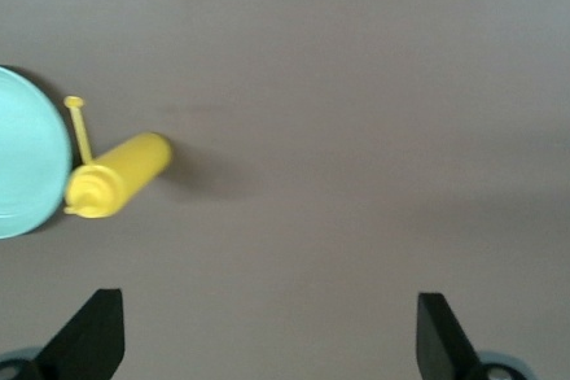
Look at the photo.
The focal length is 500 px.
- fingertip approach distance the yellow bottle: 25.0 centimetres
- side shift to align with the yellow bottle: left by 15.5 centimetres
